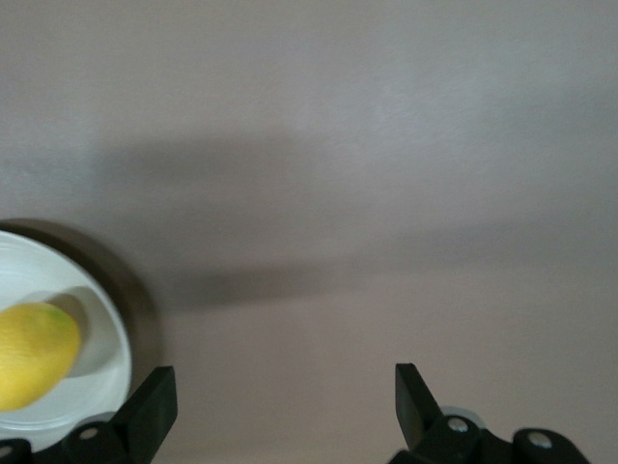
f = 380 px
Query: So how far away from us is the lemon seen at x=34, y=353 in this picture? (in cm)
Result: 25.4 cm.
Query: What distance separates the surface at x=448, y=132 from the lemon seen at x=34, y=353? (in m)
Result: 0.332 m.
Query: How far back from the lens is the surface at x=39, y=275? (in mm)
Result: 290 mm.
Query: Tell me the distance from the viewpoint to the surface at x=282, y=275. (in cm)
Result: 30.2 cm.
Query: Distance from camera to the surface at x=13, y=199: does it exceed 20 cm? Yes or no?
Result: Yes.
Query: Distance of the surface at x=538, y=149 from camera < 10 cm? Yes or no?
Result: No.
